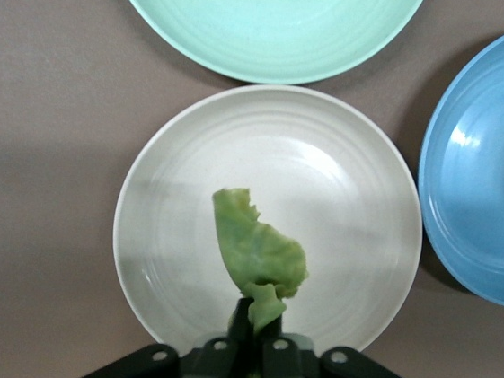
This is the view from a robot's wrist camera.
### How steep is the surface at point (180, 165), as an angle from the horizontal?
23 deg

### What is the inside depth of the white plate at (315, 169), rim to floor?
21 millimeters

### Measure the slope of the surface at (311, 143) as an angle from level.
20 deg

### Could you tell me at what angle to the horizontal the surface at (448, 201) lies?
18 deg

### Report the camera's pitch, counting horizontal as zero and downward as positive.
82 deg

